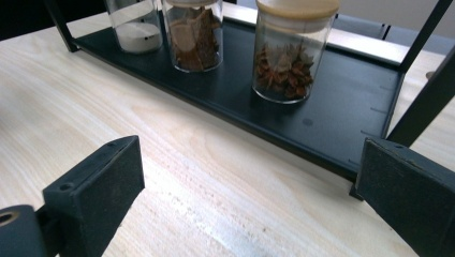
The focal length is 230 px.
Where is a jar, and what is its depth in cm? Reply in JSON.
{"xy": [294, 20], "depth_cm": 17.6}
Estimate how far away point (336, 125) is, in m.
0.208
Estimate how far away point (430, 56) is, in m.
0.339
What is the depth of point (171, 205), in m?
0.163
